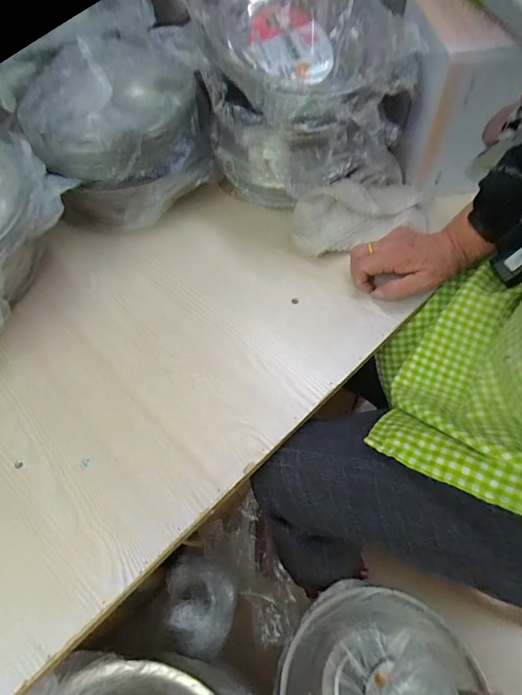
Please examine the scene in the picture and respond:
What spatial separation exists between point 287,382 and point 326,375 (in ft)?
0.14

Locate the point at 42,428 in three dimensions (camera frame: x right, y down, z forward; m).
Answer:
(-0.224, 0.084, 0.407)

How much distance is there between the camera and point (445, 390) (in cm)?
40.4

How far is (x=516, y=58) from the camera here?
41.1 cm

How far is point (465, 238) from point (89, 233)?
1.515 ft

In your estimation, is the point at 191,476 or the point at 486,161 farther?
the point at 486,161

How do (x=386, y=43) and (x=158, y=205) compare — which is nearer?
(x=386, y=43)

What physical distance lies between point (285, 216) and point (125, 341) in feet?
0.90

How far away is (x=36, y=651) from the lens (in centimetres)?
31.1

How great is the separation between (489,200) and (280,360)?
26.7 cm

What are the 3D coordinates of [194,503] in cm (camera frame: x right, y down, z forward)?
(-6.0, 14.0, 35.6)

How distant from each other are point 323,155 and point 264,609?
622mm

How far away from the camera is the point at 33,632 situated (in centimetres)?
31.9

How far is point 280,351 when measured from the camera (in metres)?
0.44

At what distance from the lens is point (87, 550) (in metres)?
0.35

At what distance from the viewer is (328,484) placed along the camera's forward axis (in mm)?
349

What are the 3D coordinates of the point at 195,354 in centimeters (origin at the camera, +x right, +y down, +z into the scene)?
(-7.2, 0.8, 43.9)

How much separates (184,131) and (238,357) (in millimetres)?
294

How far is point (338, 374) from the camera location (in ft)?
1.35

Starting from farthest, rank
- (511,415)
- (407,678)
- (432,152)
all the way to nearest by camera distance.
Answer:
(432,152) > (407,678) > (511,415)

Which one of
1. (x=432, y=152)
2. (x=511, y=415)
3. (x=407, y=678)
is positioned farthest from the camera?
(x=432, y=152)

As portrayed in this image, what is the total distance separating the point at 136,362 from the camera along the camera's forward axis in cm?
44.0

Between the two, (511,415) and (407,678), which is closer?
(511,415)
